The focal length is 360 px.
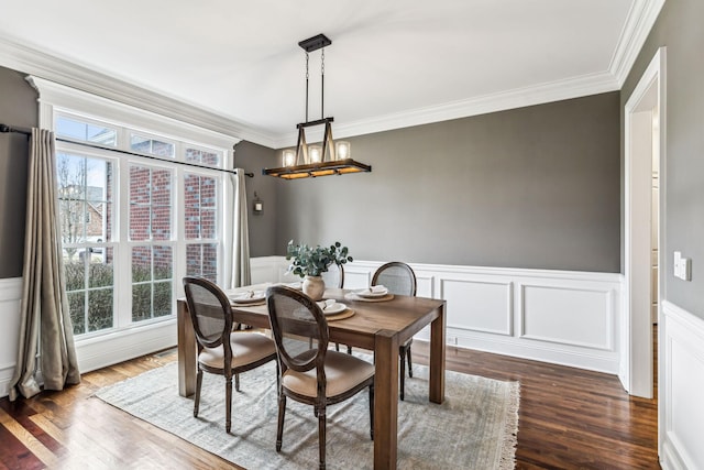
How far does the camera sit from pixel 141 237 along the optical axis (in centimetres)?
373

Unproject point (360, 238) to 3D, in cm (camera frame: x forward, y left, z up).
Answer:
(460, -11, -4)

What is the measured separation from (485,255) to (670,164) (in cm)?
204

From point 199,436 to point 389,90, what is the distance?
328cm

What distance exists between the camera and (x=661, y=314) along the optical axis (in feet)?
6.61

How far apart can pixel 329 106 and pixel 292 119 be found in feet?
2.17

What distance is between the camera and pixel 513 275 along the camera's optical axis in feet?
12.0

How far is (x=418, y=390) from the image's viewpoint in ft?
9.37

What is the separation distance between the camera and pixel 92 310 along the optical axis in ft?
11.0

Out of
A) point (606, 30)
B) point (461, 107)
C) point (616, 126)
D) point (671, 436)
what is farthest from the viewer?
point (461, 107)

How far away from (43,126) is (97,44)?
33.5 inches

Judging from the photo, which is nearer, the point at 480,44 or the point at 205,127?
the point at 480,44

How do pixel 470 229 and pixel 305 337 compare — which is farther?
pixel 470 229

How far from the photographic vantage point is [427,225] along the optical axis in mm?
4148

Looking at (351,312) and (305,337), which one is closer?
(305,337)

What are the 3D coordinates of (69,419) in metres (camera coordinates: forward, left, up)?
(2.43, 1.90, -1.24)

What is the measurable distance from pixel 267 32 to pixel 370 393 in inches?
99.4

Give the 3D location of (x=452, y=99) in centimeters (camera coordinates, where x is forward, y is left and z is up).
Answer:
(381, -106, 143)

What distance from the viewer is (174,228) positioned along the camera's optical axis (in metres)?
4.02

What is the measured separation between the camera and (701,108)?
1561 mm

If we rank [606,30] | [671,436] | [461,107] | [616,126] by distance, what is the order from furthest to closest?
1. [461,107]
2. [616,126]
3. [606,30]
4. [671,436]

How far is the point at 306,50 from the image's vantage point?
272 cm

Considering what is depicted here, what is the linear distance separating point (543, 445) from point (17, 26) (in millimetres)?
4354
